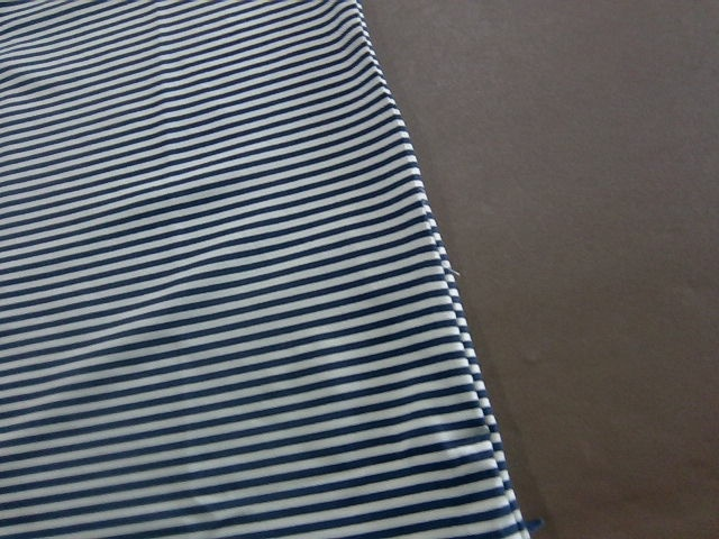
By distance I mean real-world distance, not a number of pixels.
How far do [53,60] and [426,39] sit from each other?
21.2 cm

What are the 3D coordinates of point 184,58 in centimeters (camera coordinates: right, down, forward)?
(-9.4, -11.2, 27.8)

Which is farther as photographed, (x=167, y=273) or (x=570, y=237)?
(x=167, y=273)

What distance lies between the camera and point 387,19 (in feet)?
0.859

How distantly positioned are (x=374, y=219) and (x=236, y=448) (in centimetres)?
10.9

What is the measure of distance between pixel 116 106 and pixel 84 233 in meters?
0.073

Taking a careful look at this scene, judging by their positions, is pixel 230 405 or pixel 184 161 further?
pixel 184 161

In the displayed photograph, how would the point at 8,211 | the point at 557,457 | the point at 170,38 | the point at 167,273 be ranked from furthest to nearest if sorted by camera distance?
the point at 170,38 → the point at 8,211 → the point at 167,273 → the point at 557,457

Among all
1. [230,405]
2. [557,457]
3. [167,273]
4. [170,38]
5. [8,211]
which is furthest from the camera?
[170,38]

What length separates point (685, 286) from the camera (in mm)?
198

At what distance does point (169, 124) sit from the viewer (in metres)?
0.265

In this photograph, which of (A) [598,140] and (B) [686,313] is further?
(A) [598,140]

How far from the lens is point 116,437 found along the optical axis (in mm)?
215

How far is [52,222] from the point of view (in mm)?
257

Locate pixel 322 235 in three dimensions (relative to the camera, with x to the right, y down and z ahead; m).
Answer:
(-0.017, -0.014, 0.228)

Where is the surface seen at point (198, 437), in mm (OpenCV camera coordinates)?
(-65, 68, 209)

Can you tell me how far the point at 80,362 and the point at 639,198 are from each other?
24.8 centimetres

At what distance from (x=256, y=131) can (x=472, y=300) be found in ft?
0.433

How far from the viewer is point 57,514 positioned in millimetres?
210

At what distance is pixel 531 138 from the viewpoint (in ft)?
0.748

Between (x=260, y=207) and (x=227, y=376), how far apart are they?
0.078 meters

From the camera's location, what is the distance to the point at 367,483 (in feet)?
0.627

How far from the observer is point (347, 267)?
220mm
